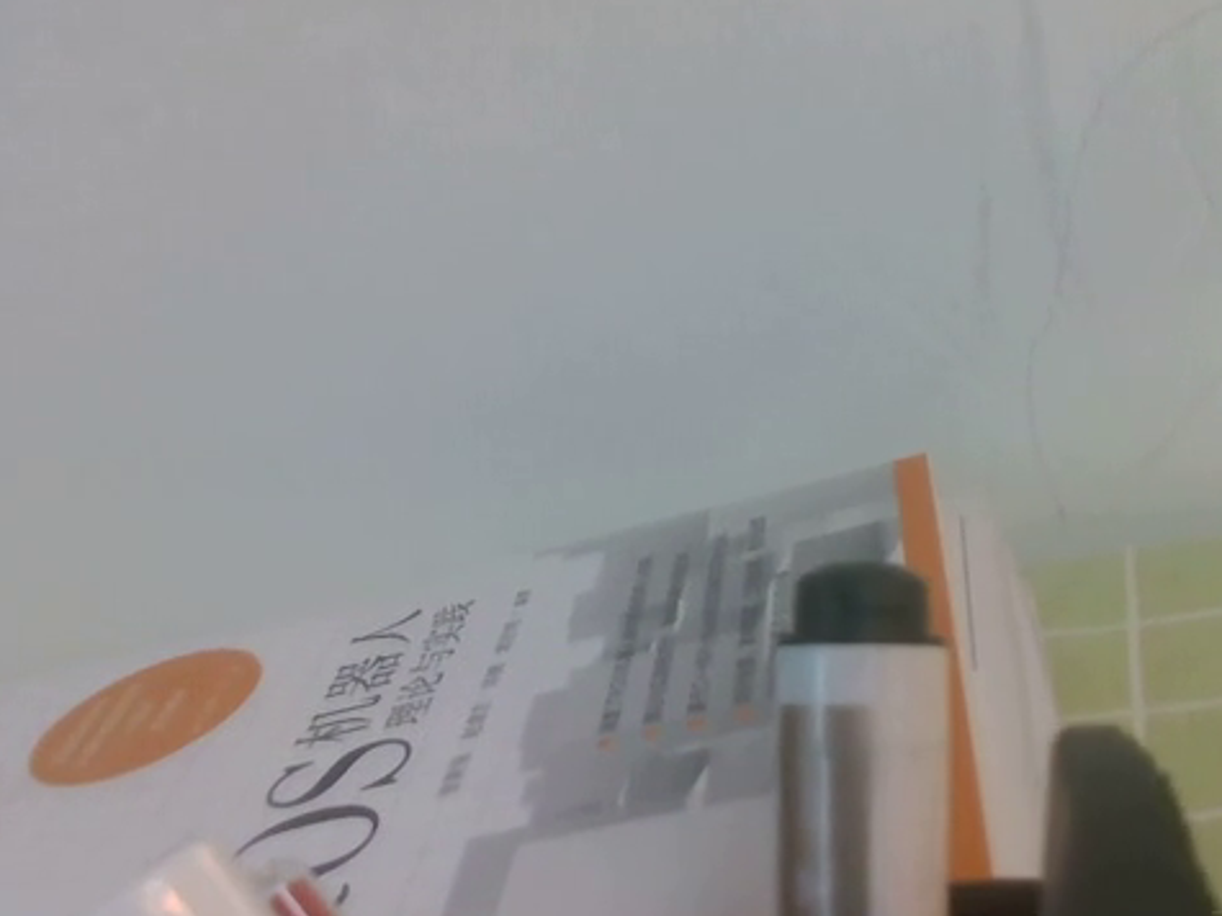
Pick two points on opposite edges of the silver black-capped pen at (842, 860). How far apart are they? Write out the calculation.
Actual size ~ 1.7 cm
Edges: (775, 860), (948, 860)
Apparent size = 948 - 775 = 173 px
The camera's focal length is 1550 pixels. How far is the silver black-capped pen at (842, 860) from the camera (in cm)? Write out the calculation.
Distance = focal length * actual size / apparent size = 1550 * 1.7 / 173 = 15.2 cm
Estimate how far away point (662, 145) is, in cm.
41.1
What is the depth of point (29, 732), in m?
0.356
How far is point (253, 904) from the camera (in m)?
0.118
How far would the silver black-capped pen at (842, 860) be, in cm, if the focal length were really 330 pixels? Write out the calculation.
Distance = focal length * actual size / apparent size = 330 * 1.7 / 173 = 3.2 cm
